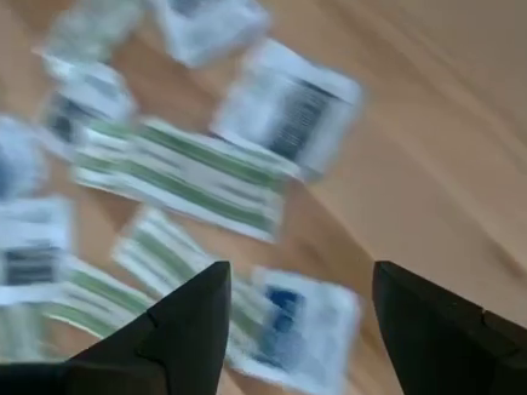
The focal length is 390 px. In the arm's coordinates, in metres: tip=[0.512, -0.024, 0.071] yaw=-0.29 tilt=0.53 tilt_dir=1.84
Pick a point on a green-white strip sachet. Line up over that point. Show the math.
Green-white strip sachet: at (159, 252)
Going straight down, the gripper lands at: (342, 261)
Gap right in the picture ≈ -0.091 m
Gap up in the picture ≈ 0.003 m
Picture right, in the arm's axes = (cos(yaw), sin(yaw)) = (cos(-0.29), sin(-0.29)) = (0.958, -0.286)
Picture up, in the arm's axes = (-sin(yaw), cos(yaw)) = (0.286, 0.958)
Move = gap right * picture right + gap up * picture up = -0.091 * (0.958, -0.286) + 0.003 * (0.286, 0.958) = (-0.086, 0.029) m
New position = tip + move = (0.512, -0.024) + (-0.086, 0.029) = (0.426, 0.005) m
Distance to move = sqrt((-0.086)^2 + 0.029^2) = 0.091 m
Lined up to begin with (within 0.02 m)? 0.091 >= 0.02, so no
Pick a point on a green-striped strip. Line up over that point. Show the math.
Green-striped strip: at (172, 184)
Going straight down, the gripper lands at: (342, 261)
Gap right in the picture ≈ -0.082 m
Gap up in the picture ≈ 0.037 m
Picture right, in the arm's axes = (cos(yaw), sin(yaw)) = (cos(-0.29), sin(-0.29)) = (0.958, -0.286)
Picture up, in the arm's axes = (-sin(yaw), cos(yaw)) = (0.286, 0.958)
Move = gap right * picture right + gap up * picture up = -0.082 * (0.958, -0.286) + 0.037 * (0.286, 0.958) = (-0.068, 0.059) m
New position = tip + move = (0.512, -0.024) + (-0.068, 0.059) = (0.444, 0.035) m
Distance to move = sqrt((-0.068)^2 + 0.059^2) = 0.090 m
Lined up to begin with (within 0.02 m)? 0.090 >= 0.02, so no
